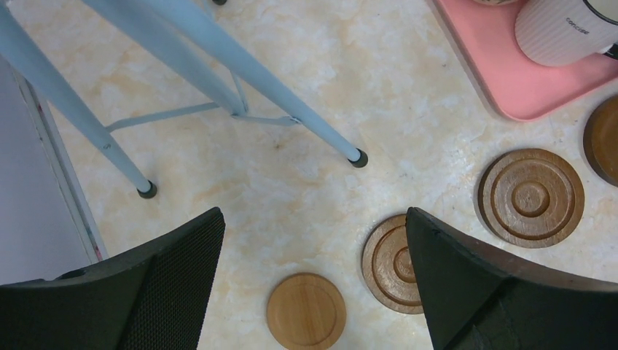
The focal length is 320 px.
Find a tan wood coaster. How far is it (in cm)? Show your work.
Pixel: (530, 189)
Opposite edges: (478, 198), (584, 198)
Span in pixels = 584 - 478 = 106 px
Physical span ≈ 11.3 cm
Distance from the camera = focal length · physical span / span in pixels = 320 · 11.3 / 106 = 34.1 cm
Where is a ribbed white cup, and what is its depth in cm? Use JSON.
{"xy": [562, 33], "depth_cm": 29.7}
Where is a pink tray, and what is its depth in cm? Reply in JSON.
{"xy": [528, 87], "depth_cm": 35.3}
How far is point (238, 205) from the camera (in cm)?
36.8
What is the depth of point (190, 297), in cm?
10.8
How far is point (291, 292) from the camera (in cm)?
35.5
